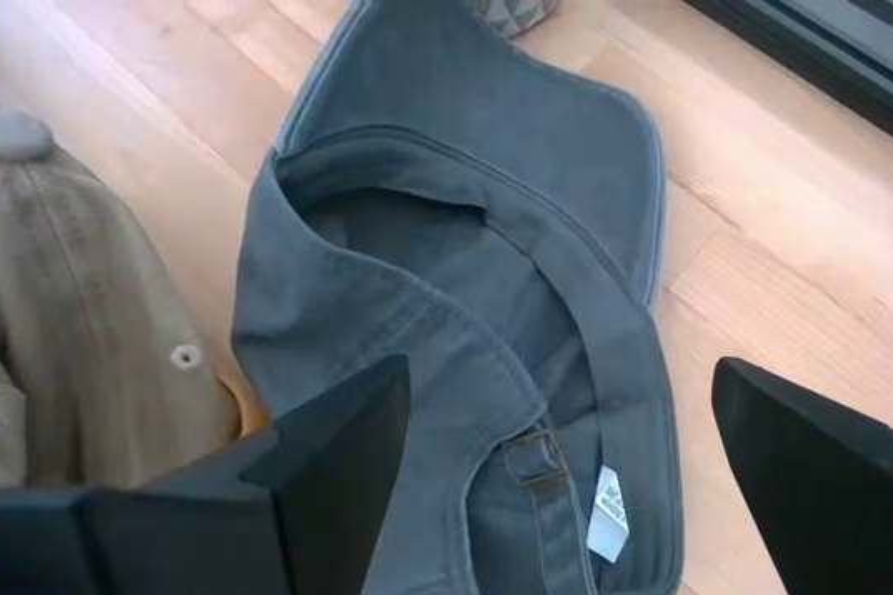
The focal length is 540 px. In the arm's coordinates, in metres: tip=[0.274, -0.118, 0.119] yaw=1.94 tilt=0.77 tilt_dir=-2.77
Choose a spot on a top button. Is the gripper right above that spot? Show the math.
Top button: at (19, 139)
Where the gripper would land: (545, 450)
Offset right in the image ~ -0.148 m
Offset up in the image ~ 0.074 m
Image right, in the arm's axes = (cos(yaw), sin(yaw)) = (cos(1.94), sin(1.94)) = (-0.361, 0.933)
Image up, in the arm's axes = (-sin(yaw), cos(yaw)) = (-0.933, -0.361)
Move = offset right * image right + offset up * image up = -0.148 * (-0.361, 0.933) + 0.074 * (-0.933, -0.361) = (-0.016, -0.165) m
Target = tip + move = (0.274, -0.118) + (-0.016, -0.165) = (0.258, -0.283) m
Length of the move = sqrt((-0.016)**2 + (-0.165)**2) = 0.166 m
Lined up (within 0.02 m)? 0.166 >= 0.02, so no
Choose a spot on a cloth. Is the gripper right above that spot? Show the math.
Cloth: at (107, 402)
Where the gripper would land: (545, 450)
Offset right in the image ~ -0.132 m
Offset up in the image ~ 0.008 m
Image right, in the arm's axes = (cos(yaw), sin(yaw)) = (cos(1.94), sin(1.94)) = (-0.361, 0.933)
Image up, in the arm's axes = (-sin(yaw), cos(yaw)) = (-0.933, -0.361)
Move = offset right * image right + offset up * image up = -0.132 * (-0.361, 0.933) + 0.008 * (-0.933, -0.361) = (0.040, -0.126) m
Target = tip + move = (0.274, -0.118) + (0.040, -0.126) = (0.314, -0.244) m
Length of the move = sqrt(0.040**2 + (-0.126)**2) = 0.132 m
Lined up (within 0.02 m)? 0.132 >= 0.02, so no
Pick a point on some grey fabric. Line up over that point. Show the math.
Grey fabric: at (452, 242)
Where the gripper would land: (545, 450)
Offset right in the image ~ -0.039 m
Offset up in the image ~ 0.096 m
Image right, in the arm's axes = (cos(yaw), sin(yaw)) = (cos(1.94), sin(1.94)) = (-0.361, 0.933)
Image up, in the arm's axes = (-sin(yaw), cos(yaw)) = (-0.933, -0.361)
Move = offset right * image right + offset up * image up = -0.039 * (-0.361, 0.933) + 0.096 * (-0.933, -0.361) = (-0.075, -0.071) m
Target = tip + move = (0.274, -0.118) + (-0.075, -0.071) = (0.199, -0.189) m
Length of the move = sqrt((-0.075)**2 + (-0.071)**2) = 0.103 m
Lined up before moving (within 0.02 m)? 0.103 >= 0.02, so no
